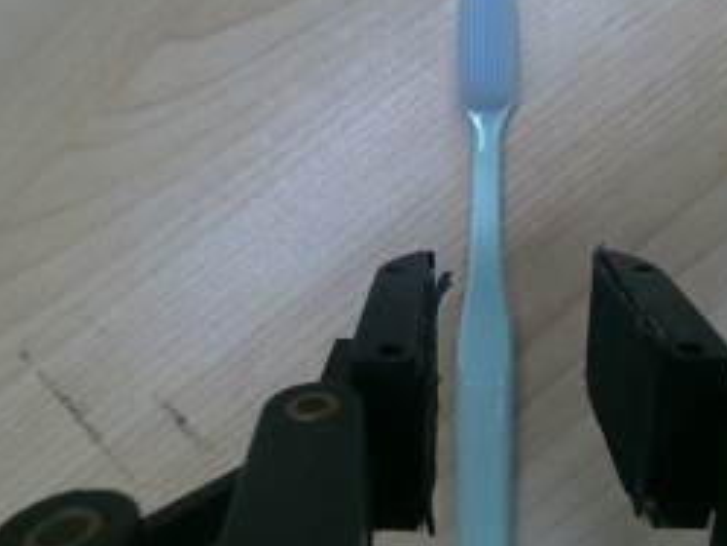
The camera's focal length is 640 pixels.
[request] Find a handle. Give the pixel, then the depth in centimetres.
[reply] (483,401), 14.1cm
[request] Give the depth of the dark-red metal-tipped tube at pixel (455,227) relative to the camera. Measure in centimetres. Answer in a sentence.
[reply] The camera can't see the dark-red metal-tipped tube from here.
